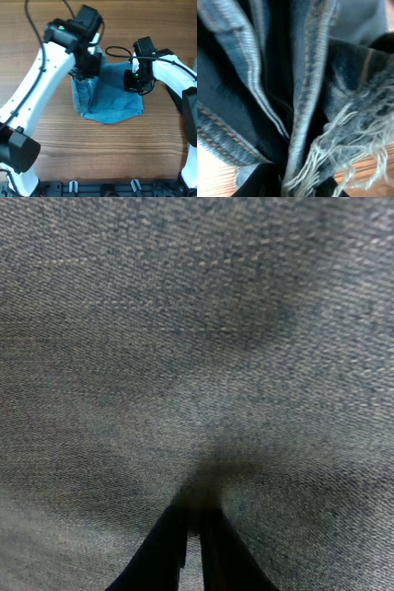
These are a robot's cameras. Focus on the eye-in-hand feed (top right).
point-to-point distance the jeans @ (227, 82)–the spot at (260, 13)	9.9 centimetres.
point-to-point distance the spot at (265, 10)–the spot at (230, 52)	7.1 centimetres.
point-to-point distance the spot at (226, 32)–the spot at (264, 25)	4.8 centimetres.
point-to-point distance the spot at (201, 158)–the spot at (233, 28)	21.7 centimetres.
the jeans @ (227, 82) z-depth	23.6 centimetres.
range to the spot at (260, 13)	22.7 centimetres.
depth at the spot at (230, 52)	23.2 centimetres.
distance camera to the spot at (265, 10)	22.8 centimetres.
